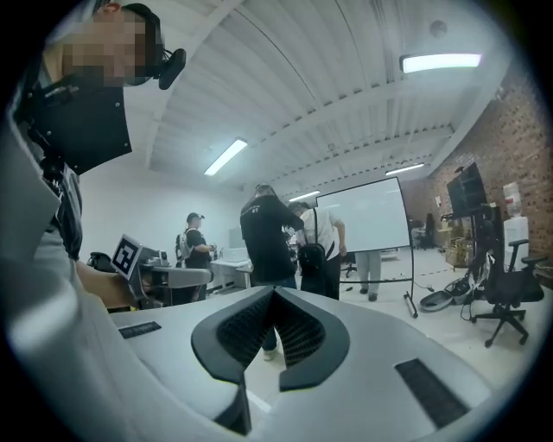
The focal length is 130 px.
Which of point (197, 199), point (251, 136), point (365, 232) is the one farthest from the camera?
point (197, 199)

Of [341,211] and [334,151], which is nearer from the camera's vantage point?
[341,211]

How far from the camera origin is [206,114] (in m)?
1.96

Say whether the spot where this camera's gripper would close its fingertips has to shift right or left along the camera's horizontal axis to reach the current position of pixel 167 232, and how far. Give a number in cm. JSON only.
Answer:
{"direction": "left", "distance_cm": 290.1}

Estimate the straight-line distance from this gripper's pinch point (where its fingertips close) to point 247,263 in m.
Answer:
3.26

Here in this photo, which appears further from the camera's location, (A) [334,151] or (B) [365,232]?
(A) [334,151]

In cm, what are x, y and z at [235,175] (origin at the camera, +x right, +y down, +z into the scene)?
(-139.3, -159.1, 459.8)

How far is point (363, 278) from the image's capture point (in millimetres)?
2296

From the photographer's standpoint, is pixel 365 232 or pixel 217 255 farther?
pixel 217 255

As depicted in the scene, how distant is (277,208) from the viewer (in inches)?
46.22

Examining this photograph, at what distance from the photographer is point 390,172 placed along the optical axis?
3764mm

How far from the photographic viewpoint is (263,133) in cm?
273.4

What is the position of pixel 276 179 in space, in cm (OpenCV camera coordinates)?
(14.6, -162.9, 535.3)

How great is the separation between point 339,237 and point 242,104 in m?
2.77

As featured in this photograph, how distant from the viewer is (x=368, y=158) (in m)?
3.94

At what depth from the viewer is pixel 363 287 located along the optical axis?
2.40 metres

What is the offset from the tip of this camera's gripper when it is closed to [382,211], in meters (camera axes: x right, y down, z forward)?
(1.871, -0.173, 1.765)

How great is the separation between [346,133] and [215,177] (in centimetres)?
430.9

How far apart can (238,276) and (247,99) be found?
4.71 metres

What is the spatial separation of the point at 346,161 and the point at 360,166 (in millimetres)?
1437

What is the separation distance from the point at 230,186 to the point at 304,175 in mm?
2903

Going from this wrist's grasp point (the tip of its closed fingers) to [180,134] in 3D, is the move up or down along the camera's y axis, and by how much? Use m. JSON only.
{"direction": "up", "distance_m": 1.932}

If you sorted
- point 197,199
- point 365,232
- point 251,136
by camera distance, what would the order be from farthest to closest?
point 197,199 > point 251,136 > point 365,232

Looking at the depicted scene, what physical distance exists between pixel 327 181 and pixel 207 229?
5558mm

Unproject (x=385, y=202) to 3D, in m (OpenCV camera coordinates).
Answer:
(1.923, -0.283, 1.838)

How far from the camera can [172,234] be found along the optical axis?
3121 millimetres

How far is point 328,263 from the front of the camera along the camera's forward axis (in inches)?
60.33
